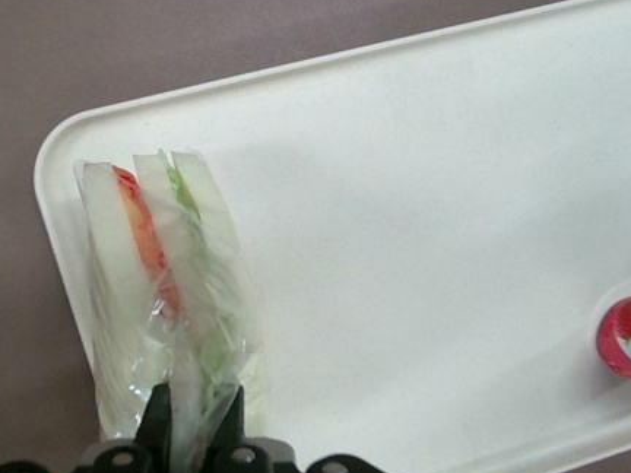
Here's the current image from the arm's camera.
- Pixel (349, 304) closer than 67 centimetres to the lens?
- Yes
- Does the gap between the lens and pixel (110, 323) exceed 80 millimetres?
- Yes
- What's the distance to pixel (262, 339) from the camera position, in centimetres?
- It's about 30.5 centimetres away.
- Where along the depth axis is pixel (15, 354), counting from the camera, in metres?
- Its depth is about 0.280 metres.
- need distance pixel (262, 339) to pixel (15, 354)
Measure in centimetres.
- Estimated: 12.7 centimetres.
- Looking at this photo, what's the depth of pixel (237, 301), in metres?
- Maybe 0.160 metres.
